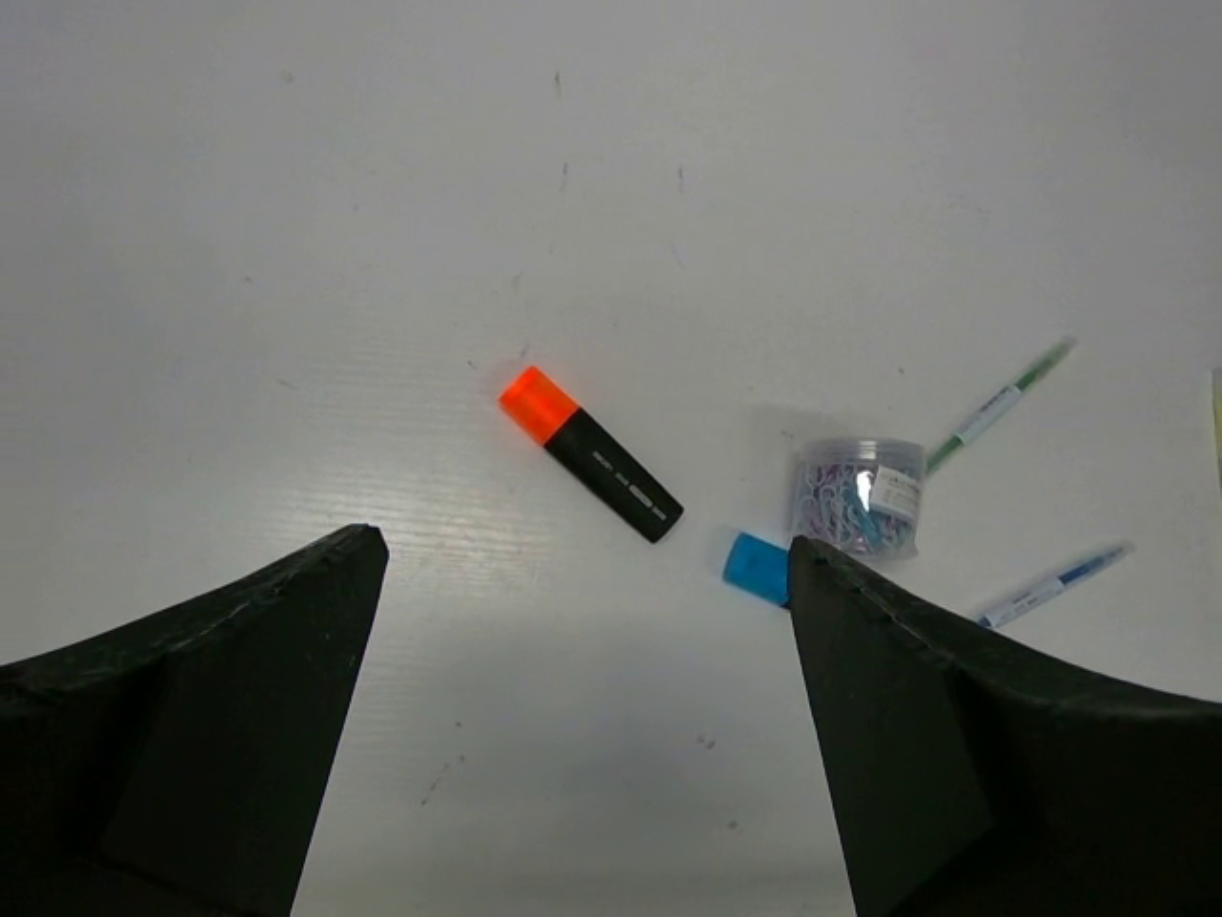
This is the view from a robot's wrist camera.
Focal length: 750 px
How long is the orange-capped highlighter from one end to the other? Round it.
0.10 m or so.

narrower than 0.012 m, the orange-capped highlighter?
no

